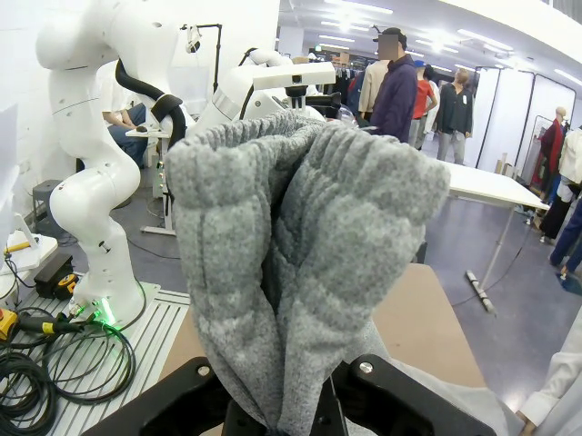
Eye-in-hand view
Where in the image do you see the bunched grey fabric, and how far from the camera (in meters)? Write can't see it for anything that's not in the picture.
<291, 255>, 0.089 m
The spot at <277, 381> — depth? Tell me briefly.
About 0.086 m from the camera.
